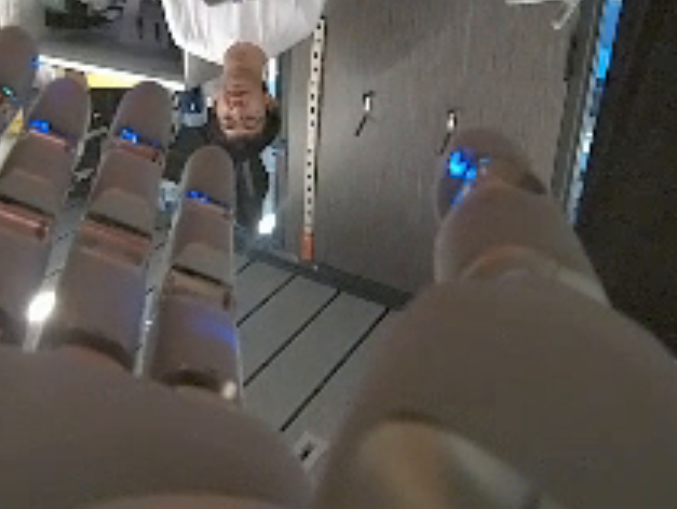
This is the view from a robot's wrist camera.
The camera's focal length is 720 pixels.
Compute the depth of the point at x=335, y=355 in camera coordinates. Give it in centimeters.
That's 252.5 centimeters.
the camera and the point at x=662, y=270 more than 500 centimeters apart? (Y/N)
N.
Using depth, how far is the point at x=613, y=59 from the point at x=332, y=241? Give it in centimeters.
I'd say 114.4 centimeters.
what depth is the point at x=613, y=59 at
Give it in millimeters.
It's roughly 2238 millimeters from the lens.
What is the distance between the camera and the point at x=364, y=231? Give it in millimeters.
Maybe 2770 millimeters.
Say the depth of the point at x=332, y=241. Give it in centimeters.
It's roughly 285.2 centimeters from the lens.
